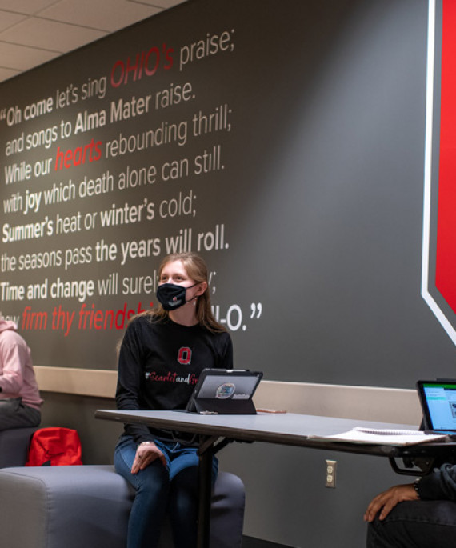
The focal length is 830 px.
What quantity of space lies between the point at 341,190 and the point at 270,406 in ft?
3.70

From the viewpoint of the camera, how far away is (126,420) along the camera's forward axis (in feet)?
9.09

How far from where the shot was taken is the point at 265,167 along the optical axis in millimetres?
4367

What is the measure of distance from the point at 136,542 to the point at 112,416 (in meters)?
0.47

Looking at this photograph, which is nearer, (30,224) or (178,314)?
(178,314)

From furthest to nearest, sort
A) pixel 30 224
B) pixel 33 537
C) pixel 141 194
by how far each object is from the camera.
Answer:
pixel 30 224
pixel 141 194
pixel 33 537

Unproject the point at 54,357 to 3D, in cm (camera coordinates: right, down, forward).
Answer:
(-123, 59, 588)

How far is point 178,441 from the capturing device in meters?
2.97

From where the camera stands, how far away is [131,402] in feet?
10.4

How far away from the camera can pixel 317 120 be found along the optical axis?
4102 millimetres

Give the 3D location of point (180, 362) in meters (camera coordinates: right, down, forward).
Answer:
(-0.19, 0.35, 3.29)

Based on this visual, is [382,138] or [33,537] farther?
[382,138]

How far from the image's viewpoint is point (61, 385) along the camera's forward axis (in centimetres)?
570

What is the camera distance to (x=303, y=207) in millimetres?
4121

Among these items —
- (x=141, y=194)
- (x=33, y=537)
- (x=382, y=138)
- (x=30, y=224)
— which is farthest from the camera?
(x=30, y=224)

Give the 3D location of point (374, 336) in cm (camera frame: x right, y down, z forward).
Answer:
(66, 28, 372)

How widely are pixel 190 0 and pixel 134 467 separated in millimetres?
3066

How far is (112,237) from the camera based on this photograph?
542 centimetres

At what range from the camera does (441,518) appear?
228 centimetres

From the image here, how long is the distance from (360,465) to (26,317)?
3300mm

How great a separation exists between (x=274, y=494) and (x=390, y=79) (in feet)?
6.83

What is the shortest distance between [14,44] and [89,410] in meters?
2.60

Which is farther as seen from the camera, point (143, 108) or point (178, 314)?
point (143, 108)
